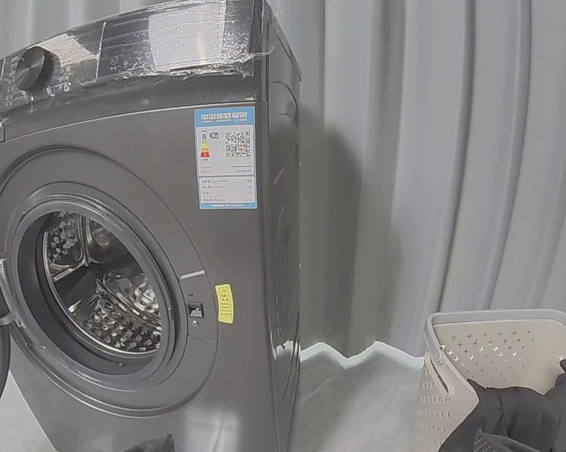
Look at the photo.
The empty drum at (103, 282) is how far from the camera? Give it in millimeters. Around 784 millimeters
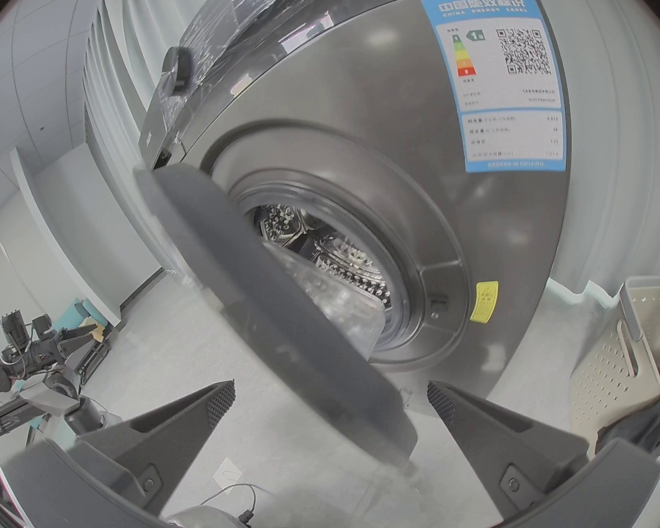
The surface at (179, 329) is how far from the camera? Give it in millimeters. Around 1293 millimeters
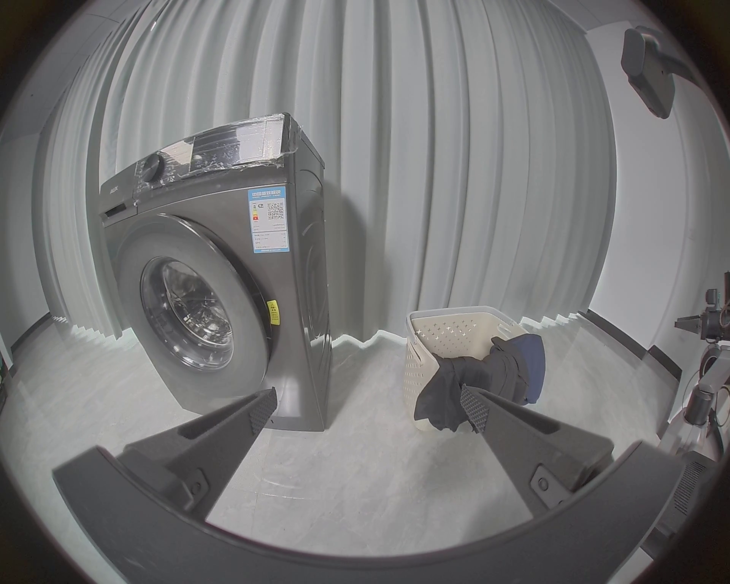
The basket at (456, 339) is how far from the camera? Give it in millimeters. Around 728 millimeters
